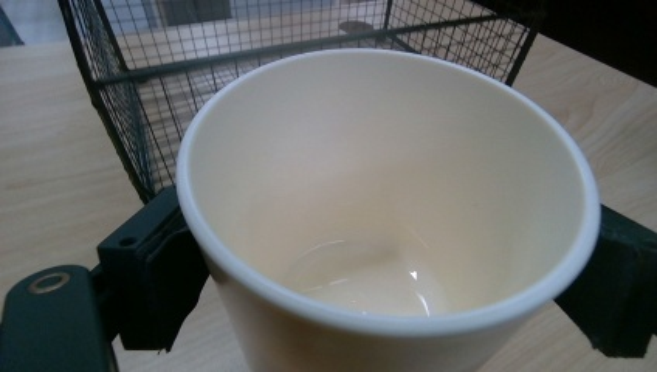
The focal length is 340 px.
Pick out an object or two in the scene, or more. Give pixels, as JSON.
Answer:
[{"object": "cup", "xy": [388, 202]}]

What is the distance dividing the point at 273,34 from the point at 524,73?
0.321m

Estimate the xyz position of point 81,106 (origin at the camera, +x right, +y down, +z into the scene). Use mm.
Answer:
(-233, -75, 314)

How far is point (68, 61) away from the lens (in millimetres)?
371

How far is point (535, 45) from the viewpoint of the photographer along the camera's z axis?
18.29 inches

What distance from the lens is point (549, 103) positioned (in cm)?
36.2

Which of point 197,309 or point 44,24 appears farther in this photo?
point 44,24

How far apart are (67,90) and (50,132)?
69mm

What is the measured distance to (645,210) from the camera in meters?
0.260

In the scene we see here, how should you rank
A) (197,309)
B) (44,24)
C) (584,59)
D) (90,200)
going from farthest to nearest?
(44,24)
(584,59)
(90,200)
(197,309)

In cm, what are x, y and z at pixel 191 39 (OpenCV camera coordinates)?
(-17.6, -18.8, 42.9)

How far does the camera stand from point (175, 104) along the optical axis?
320mm

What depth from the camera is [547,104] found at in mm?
358

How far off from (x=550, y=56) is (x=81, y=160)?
21.45 inches

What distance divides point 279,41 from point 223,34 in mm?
78

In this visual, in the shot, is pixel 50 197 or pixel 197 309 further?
pixel 50 197

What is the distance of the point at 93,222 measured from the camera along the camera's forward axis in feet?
0.736

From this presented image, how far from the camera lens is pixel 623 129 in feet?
1.099
